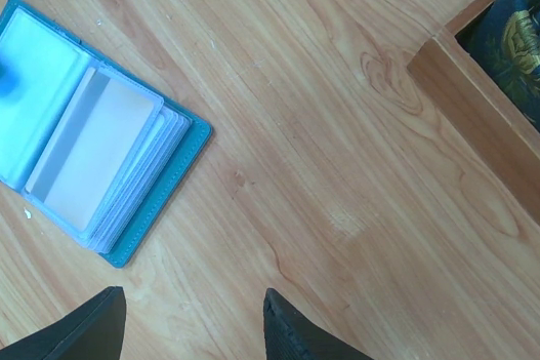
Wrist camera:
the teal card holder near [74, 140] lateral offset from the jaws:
left: 7.4 cm
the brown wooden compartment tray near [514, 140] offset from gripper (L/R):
right: 14.5 cm
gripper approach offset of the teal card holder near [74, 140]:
13.5 cm
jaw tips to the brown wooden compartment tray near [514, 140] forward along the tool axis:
8.1 cm
